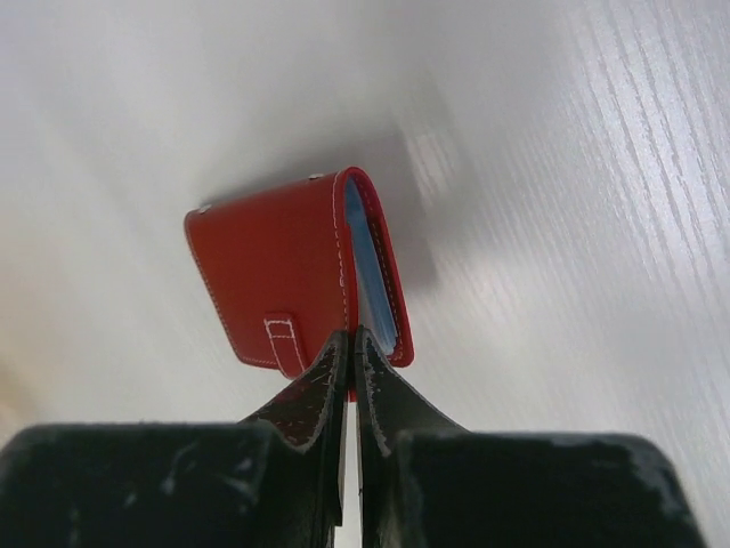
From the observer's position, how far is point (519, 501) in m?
0.030

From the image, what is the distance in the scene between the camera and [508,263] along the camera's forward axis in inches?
7.05

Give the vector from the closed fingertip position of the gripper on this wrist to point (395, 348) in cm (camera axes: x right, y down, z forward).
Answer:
(1.6, 0.8, 3.0)

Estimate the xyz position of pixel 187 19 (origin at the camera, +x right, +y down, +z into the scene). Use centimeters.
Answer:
(-7.3, -10.5, 18.1)

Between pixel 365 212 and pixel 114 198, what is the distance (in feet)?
0.476

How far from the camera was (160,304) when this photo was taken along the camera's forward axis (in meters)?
0.252

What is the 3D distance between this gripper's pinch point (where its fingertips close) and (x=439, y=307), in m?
0.060

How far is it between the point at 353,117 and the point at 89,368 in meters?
0.252

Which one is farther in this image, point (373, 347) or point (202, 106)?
point (202, 106)

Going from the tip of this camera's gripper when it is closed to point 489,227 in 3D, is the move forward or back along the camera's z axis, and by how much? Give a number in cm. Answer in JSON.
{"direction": "forward", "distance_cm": 2.7}

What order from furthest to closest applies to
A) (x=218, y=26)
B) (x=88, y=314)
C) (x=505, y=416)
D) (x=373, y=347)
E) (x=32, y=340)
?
1. (x=32, y=340)
2. (x=88, y=314)
3. (x=505, y=416)
4. (x=218, y=26)
5. (x=373, y=347)

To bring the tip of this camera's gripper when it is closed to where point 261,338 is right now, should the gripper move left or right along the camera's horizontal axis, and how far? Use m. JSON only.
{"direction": "left", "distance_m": 0.041}

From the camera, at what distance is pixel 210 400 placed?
0.272 meters

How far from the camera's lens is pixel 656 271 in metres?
0.162

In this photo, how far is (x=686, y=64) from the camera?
13.6cm

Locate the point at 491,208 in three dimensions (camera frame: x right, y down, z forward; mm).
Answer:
(49, -27, 173)

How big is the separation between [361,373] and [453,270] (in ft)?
0.315

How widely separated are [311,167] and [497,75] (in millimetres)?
81

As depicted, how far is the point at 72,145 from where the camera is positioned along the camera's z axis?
0.741 ft

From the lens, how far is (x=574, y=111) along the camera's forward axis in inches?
5.93

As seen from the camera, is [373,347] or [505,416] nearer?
[373,347]

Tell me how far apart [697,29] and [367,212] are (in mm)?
117

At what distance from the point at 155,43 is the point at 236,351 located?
0.140 m

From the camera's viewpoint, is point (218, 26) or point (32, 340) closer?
point (218, 26)

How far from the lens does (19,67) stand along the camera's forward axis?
8.55 inches

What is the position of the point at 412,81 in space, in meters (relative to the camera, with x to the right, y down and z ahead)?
(0.017, -0.072, 0.163)

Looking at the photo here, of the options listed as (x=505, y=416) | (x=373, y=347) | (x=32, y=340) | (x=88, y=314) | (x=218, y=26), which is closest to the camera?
(x=373, y=347)
